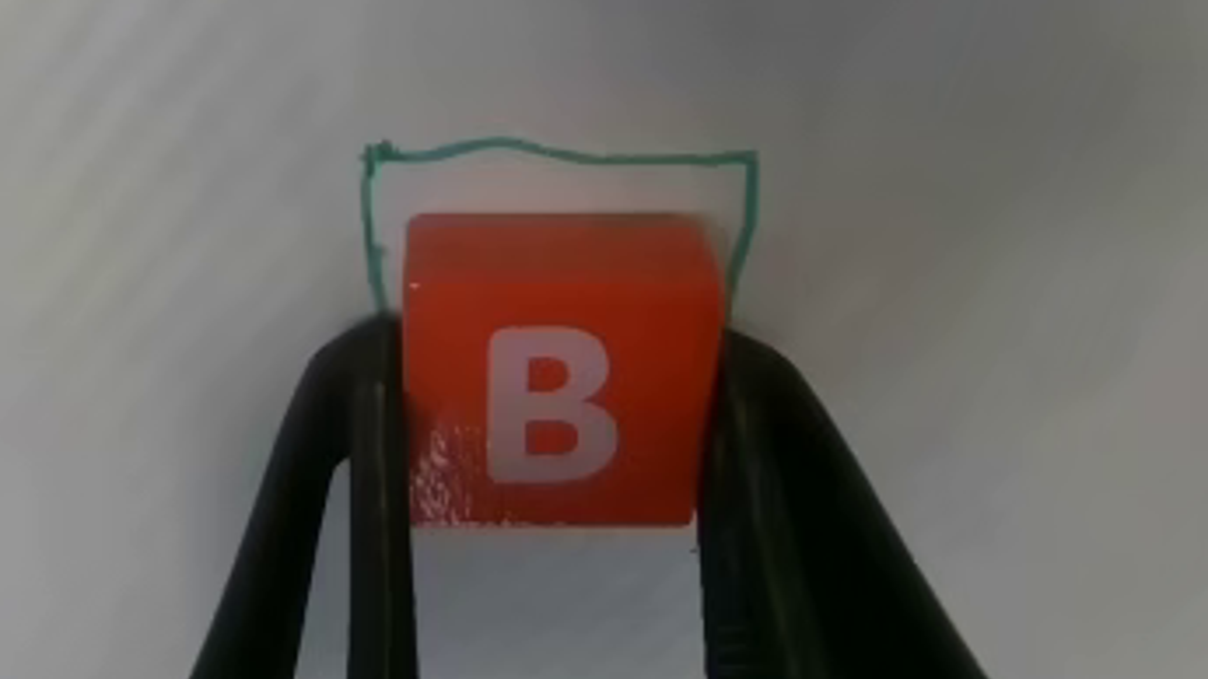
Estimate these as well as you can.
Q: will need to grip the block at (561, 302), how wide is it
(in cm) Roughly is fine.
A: 3 cm
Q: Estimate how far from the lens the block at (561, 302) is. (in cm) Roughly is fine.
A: 11 cm
